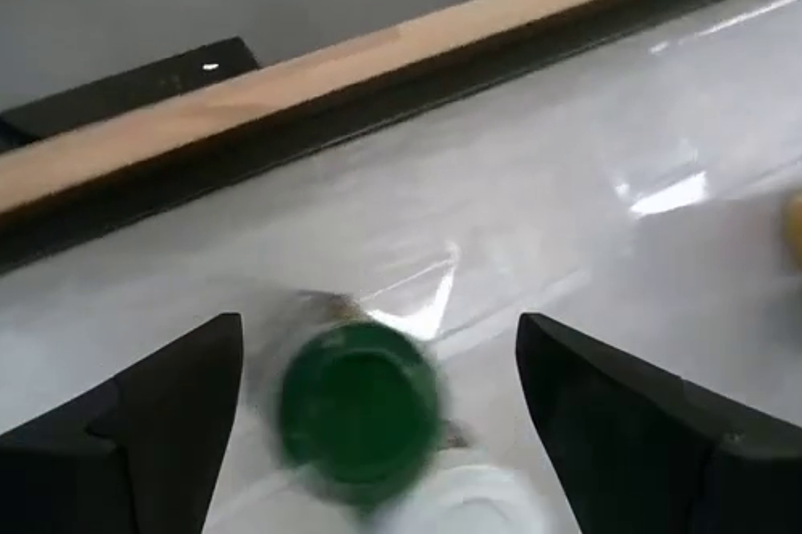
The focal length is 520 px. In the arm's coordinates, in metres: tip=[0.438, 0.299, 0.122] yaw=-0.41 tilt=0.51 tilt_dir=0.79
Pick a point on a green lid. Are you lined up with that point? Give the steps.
Green lid: pixel (357, 406)
Going straight down, the gripper lands at: (366, 337)
Gap right in the picture ≈ -0.002 m
Gap up in the picture ≈ -0.017 m
Picture right, in the arm's axes = (cos(yaw), sin(yaw)) = (cos(-0.41), sin(-0.41)) = (0.917, -0.399)
Picture up, in the arm's axes = (-sin(yaw), cos(yaw)) = (0.399, 0.917)
Move = gap right × picture right + gap up × picture up = -0.002 × (0.917, -0.399) + (-0.017) × (0.399, 0.917) = (-0.009, -0.015) m
New position = tip + move = (0.438, 0.299) + (-0.009, -0.015) = (0.429, 0.284) m
Distance to move = √((-0.009)² + (-0.015)²) = 0.017 m
Lined up (within 0.02 m)? 0.017 < 0.02, so yes
